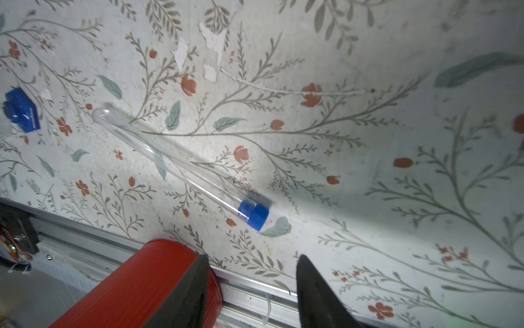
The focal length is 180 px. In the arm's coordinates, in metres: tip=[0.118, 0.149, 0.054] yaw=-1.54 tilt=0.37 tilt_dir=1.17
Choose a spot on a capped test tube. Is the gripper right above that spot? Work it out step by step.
Capped test tube: at (181, 167)
Where the gripper would land: (267, 222)
Gap right in the image ≈ -0.072 m
Gap up in the image ≈ 0.027 m
Image right, in the arm's axes = (cos(yaw), sin(yaw)) = (cos(-1.54), sin(-1.54)) = (0.031, -1.000)
Image up, in the arm's axes = (-sin(yaw), cos(yaw)) = (1.000, 0.031)
Move = gap right * image right + gap up * image up = -0.072 * (0.031, -1.000) + 0.027 * (1.000, 0.031) = (0.025, 0.073) m
New position = tip + move = (0.118, 0.149) + (0.025, 0.073) = (0.143, 0.222) m
Distance to move = sqrt(0.025^2 + 0.073^2) = 0.077 m
Lined up (within 0.02 m)? 0.077 >= 0.02, so no
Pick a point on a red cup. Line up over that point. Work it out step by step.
Red cup: at (136, 286)
Where the gripper would land: (267, 222)
Gap right in the image ≈ -0.095 m
Gap up in the image ≈ -0.054 m
Image right, in the arm's axes = (cos(yaw), sin(yaw)) = (cos(-1.54), sin(-1.54)) = (0.031, -1.000)
Image up, in the arm's axes = (-sin(yaw), cos(yaw)) = (1.000, 0.031)
Move = gap right * image right + gap up * image up = -0.095 * (0.031, -1.000) + (-0.054) * (1.000, 0.031) = (-0.057, 0.093) m
New position = tip + move = (0.118, 0.149) + (-0.057, 0.093) = (0.061, 0.242) m
Distance to move = sqrt((-0.057)^2 + 0.093^2) = 0.109 m
Lined up already (within 0.02 m)? 0.109 >= 0.02, so no
